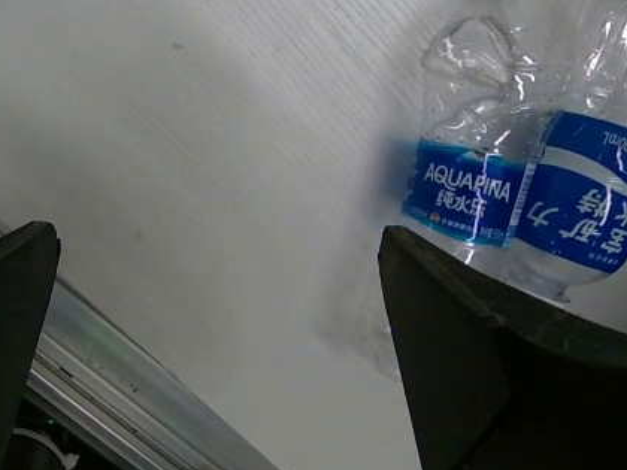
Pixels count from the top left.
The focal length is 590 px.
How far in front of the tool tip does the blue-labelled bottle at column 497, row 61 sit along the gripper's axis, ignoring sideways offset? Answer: 167 millimeters.
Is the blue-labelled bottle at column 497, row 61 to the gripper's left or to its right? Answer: Right.
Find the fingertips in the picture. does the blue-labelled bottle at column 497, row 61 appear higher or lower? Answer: Higher.
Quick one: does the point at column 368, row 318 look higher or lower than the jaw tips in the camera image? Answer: Lower.
